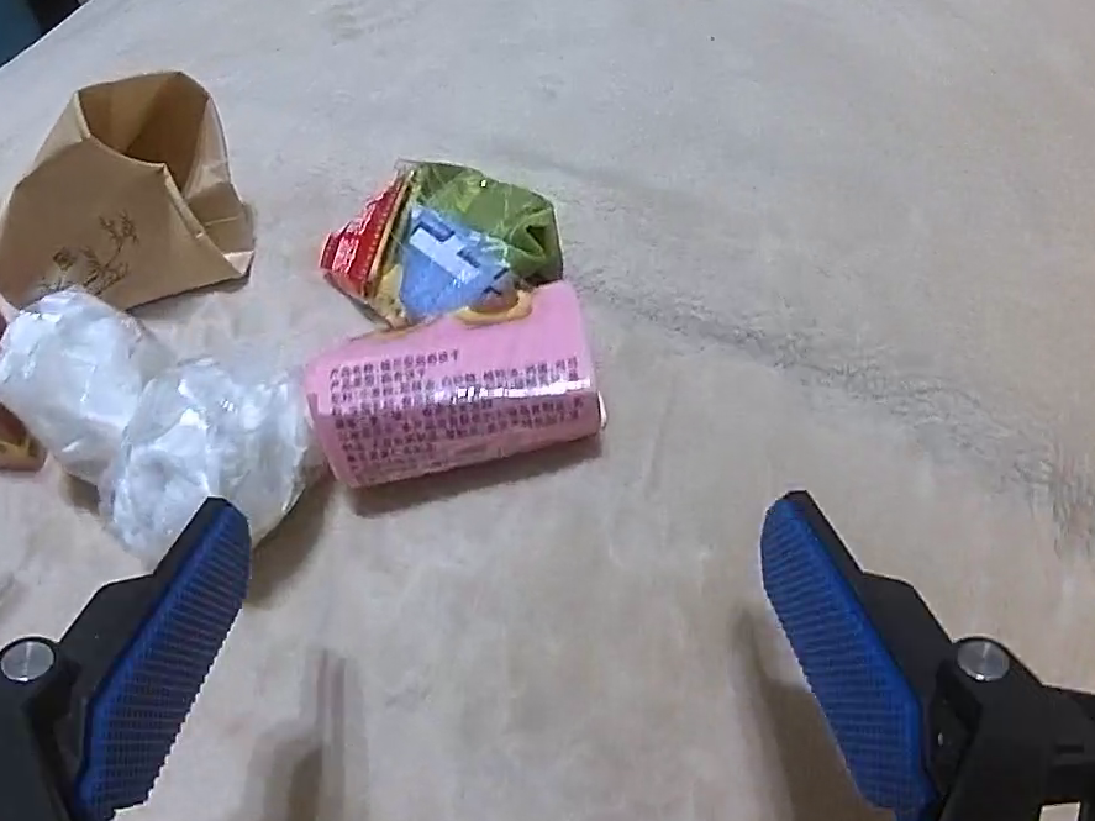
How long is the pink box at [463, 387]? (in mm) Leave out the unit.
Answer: 61
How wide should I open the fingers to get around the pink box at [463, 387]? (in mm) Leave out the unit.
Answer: 33
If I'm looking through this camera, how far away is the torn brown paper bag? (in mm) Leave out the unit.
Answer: 209
